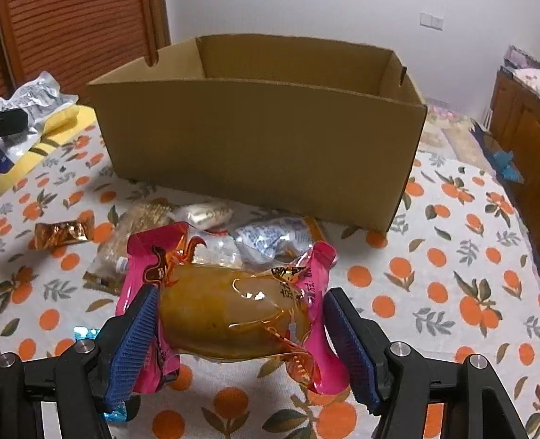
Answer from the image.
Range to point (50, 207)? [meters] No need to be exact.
0.27 meters.
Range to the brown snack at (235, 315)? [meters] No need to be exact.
0.09 meters.
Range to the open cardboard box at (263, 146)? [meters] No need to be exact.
0.22 meters.
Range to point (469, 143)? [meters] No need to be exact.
0.95 meters.
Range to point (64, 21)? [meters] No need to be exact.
0.59 meters.
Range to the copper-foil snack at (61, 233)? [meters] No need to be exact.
0.22 meters.
